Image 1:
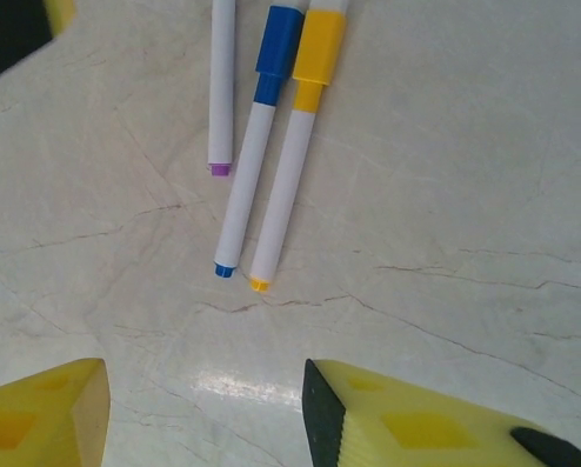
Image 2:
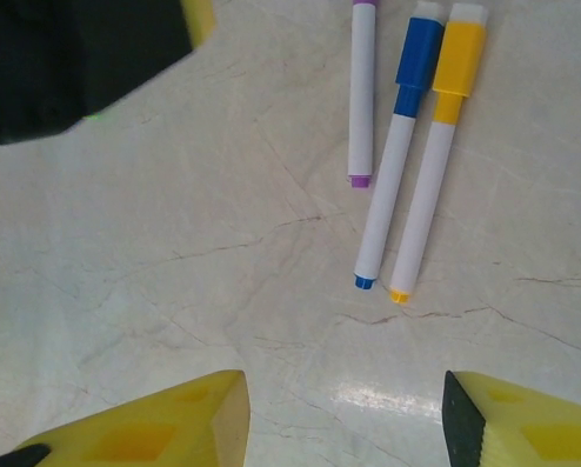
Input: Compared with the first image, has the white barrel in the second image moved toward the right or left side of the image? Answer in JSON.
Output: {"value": "right"}
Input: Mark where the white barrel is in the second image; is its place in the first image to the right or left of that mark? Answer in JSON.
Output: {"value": "left"}
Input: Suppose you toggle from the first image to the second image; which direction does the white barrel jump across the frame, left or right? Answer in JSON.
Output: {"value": "right"}
